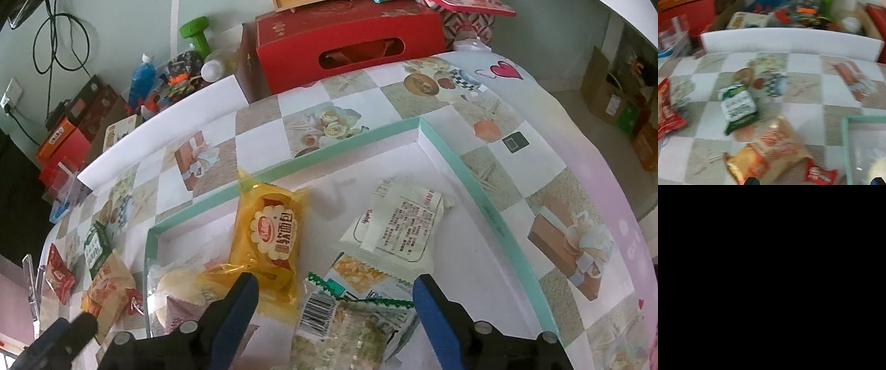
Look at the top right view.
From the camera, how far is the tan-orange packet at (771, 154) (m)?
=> 0.170 m.
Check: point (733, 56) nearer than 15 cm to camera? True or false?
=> False.
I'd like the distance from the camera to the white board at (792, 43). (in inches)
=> 14.6 in.
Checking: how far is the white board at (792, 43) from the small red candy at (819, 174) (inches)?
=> 11.0 in.
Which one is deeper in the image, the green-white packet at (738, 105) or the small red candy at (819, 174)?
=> The green-white packet.
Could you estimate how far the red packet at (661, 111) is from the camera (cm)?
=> 22.5 cm.
